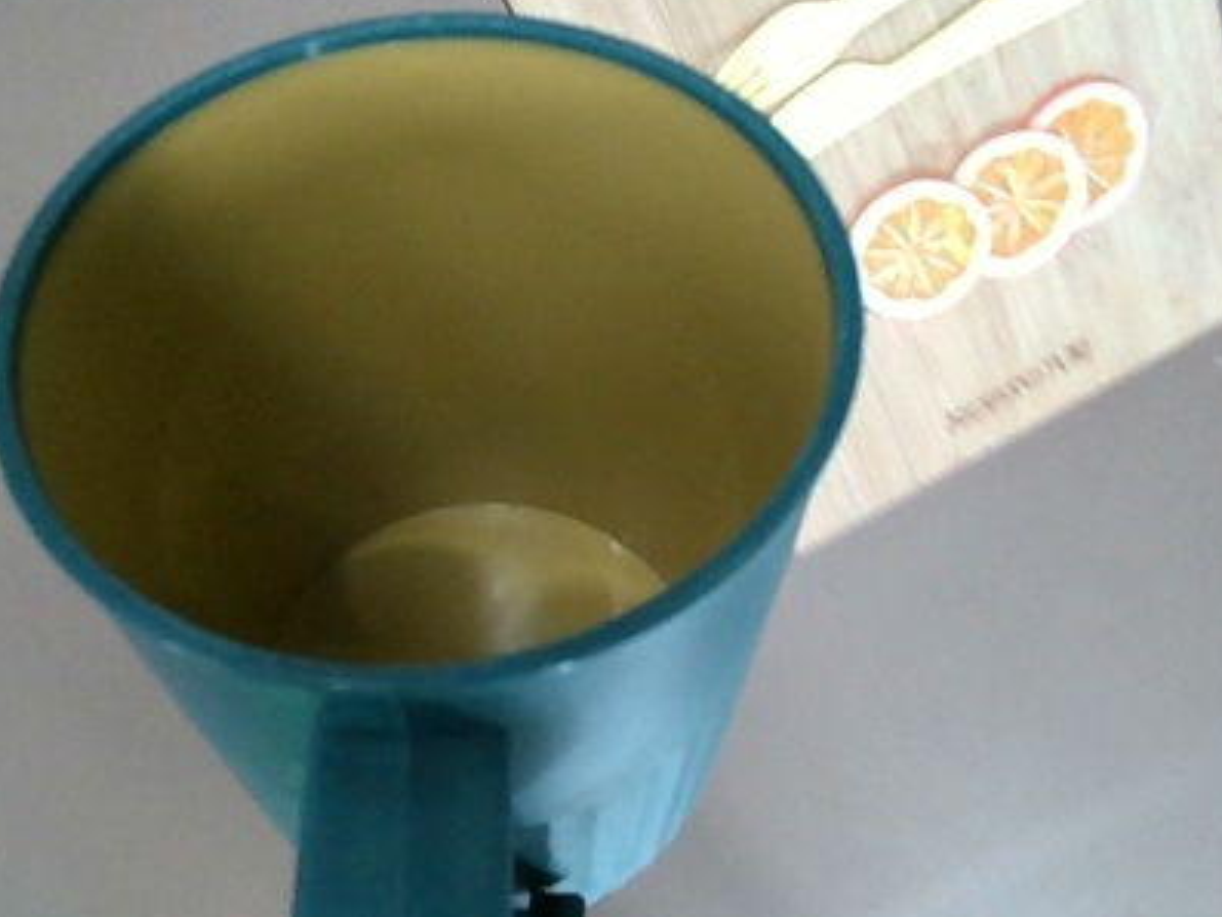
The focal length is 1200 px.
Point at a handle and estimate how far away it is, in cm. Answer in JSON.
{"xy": [404, 912], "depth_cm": 9.5}
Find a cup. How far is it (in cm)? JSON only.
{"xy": [423, 361], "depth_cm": 15.6}
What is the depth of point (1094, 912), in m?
0.755
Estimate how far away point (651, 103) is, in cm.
12.0
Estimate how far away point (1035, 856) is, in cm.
71.7
